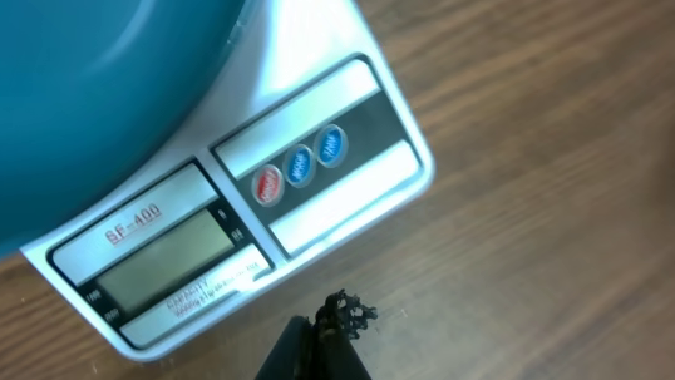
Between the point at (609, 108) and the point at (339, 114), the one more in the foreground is the point at (339, 114).
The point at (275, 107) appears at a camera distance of 14.9 cm.
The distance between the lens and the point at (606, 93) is 19.3 cm.
